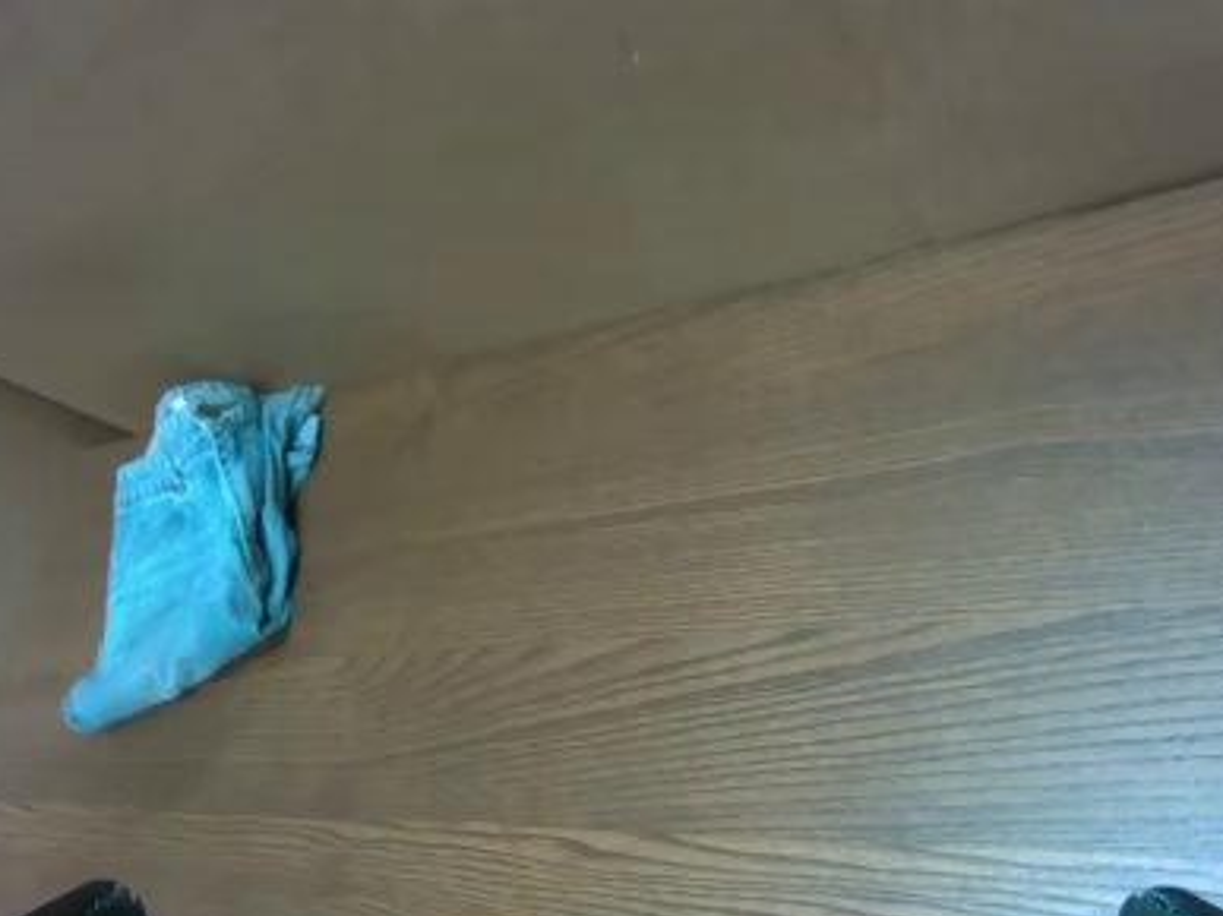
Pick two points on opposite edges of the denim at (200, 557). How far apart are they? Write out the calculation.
Real size: about 27.2 cm
Endpoints: (168, 699), (241, 385)
Size in the image = sqrt((241 - 168)^2 + (699 - 385)^2) = 322 px
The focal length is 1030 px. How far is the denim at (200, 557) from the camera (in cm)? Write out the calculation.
Depth = focal length * real size / size in the image = 1030 * 27.2 / 322 = 87.0 cm
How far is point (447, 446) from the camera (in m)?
0.812
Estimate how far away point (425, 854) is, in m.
0.668
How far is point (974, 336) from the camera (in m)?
0.616
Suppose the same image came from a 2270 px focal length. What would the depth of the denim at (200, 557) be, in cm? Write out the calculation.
Depth = focal length * real size / size in the image = 2270 * 27.2 / 322 = 191.8 cm
